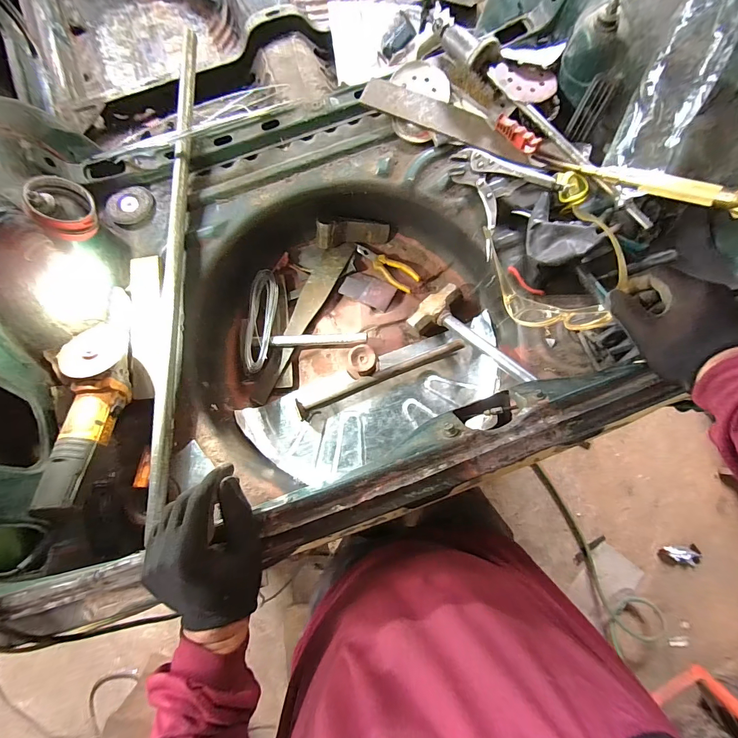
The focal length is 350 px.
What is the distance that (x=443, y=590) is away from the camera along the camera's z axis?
326 millimetres

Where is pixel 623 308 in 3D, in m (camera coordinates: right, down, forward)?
(0.281, -0.067, 0.385)

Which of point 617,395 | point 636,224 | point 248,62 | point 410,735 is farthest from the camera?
point 248,62

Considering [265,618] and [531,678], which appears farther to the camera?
[265,618]

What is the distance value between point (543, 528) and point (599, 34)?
146.6 cm

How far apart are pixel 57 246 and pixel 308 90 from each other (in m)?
0.774

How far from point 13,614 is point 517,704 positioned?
18.13 inches

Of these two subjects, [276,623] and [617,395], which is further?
[276,623]

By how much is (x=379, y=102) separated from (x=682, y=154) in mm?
566

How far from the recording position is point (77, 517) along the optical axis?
56.2 centimetres

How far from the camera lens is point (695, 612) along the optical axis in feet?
4.538

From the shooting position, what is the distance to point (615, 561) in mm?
1361

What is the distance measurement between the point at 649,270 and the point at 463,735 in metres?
0.453

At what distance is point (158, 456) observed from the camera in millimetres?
567

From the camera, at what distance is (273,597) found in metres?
1.349

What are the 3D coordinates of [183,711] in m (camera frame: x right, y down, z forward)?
(-0.152, 0.281, 0.286)

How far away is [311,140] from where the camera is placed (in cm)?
71.3

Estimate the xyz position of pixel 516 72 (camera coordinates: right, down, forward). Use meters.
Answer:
(0.283, -0.570, 0.671)

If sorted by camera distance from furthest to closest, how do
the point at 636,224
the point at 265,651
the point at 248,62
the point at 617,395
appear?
the point at 265,651, the point at 248,62, the point at 636,224, the point at 617,395

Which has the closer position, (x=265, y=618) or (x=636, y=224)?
(x=636, y=224)

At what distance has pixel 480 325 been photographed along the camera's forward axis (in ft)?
2.486

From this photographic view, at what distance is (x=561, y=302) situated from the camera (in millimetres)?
654

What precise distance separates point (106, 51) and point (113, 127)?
35.8 cm
